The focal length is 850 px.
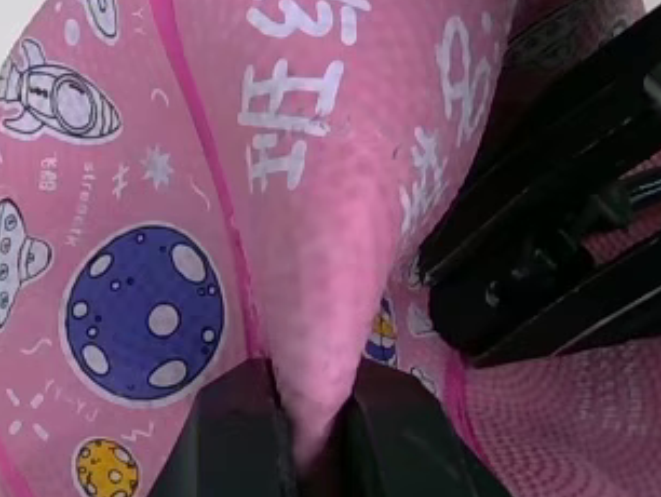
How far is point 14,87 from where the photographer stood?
0.131 metres

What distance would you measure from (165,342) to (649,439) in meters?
0.078

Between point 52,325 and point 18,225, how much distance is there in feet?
0.057

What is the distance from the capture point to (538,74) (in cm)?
16.0

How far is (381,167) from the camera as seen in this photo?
85 millimetres

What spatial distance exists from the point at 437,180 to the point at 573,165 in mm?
63

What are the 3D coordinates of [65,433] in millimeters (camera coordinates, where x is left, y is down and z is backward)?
(38, 27, -118)

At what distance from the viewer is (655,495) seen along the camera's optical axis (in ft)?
0.424

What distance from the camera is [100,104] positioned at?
0.117 metres

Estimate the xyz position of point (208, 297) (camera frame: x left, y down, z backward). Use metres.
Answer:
(0.016, 0.006, -0.108)

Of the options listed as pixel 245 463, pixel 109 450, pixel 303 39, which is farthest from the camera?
pixel 109 450

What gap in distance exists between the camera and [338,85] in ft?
0.285

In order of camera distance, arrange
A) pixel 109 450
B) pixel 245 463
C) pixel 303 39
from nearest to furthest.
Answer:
pixel 245 463 < pixel 303 39 < pixel 109 450

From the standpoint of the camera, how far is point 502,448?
5.24 inches

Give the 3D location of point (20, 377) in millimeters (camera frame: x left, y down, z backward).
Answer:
(47, 19, -123)

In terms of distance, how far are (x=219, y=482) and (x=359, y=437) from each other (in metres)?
0.014

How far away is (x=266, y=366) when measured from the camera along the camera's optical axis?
85 millimetres

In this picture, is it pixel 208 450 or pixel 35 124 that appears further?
pixel 35 124

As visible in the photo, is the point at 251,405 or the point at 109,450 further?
the point at 109,450

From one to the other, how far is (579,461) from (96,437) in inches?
2.84

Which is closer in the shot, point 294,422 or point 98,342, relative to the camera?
point 294,422

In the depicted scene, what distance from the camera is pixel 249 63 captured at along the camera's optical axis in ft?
0.293
